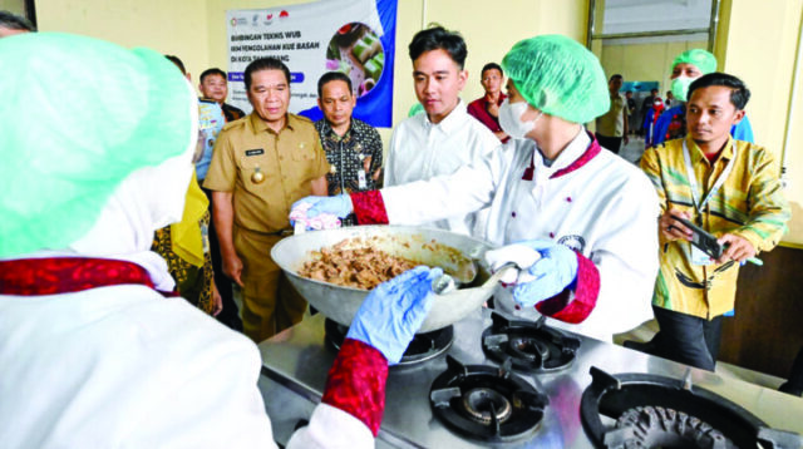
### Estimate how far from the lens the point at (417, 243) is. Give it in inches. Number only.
52.5

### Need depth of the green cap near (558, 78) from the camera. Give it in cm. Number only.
124.8

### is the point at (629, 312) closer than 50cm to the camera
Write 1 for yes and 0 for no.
0

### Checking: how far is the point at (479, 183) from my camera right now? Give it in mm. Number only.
1542

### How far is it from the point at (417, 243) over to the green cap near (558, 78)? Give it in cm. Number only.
50.8

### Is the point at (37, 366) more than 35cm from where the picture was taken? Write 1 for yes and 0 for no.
1

